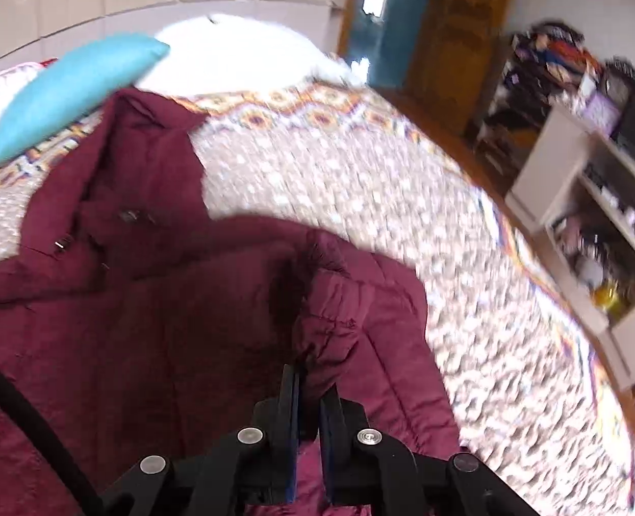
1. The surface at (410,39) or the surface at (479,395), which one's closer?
surface at (479,395)
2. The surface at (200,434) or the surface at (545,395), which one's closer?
surface at (200,434)
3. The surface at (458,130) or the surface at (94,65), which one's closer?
surface at (94,65)
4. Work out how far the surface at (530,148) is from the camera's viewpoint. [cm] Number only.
153
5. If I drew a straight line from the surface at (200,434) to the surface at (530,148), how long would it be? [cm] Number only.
211
